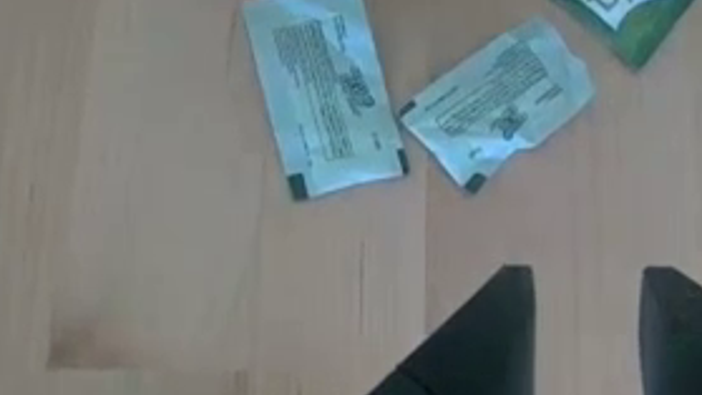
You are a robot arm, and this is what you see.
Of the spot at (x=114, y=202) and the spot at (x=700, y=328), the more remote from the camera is the spot at (x=114, y=202).
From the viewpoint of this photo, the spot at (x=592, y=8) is 26 cm away.
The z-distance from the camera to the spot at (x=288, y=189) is 23 cm.
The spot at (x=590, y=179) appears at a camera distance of 25 cm.
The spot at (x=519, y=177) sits 25 cm from the camera.
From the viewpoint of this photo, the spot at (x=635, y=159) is 25 cm away.
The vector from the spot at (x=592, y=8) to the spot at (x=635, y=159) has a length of 5 cm.
